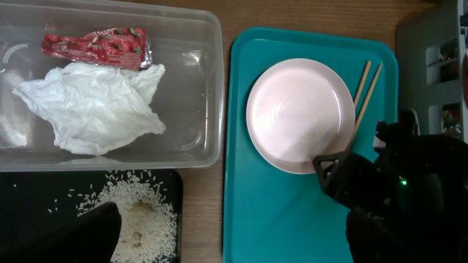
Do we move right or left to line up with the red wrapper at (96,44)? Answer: Left, judging by the image.
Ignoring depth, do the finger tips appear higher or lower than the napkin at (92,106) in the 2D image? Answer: The finger tips are lower in the 2D image.
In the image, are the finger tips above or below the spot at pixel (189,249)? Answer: The finger tips appear above the spot at pixel (189,249) in the image.
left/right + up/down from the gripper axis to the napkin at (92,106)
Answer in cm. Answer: Go 19.5 centimetres to the left and 3.8 centimetres down.
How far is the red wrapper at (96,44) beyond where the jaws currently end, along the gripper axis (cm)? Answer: About 26.1 centimetres.
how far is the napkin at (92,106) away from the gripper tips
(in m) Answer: Around 0.308 metres, I'd say.
